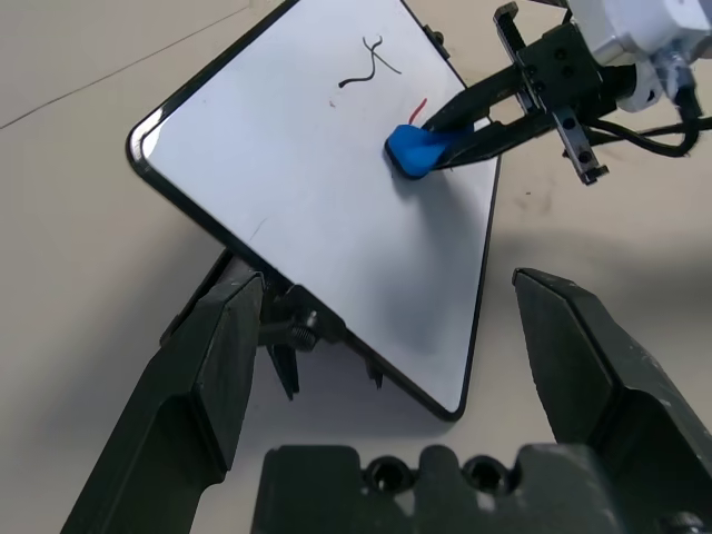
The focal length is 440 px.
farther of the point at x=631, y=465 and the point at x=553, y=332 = The point at x=553, y=332.
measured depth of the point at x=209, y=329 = 3.3 inches.
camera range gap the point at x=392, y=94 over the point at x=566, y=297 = 3.6 inches.
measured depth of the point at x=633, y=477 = 2.9 inches.
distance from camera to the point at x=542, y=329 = 4.1 inches.
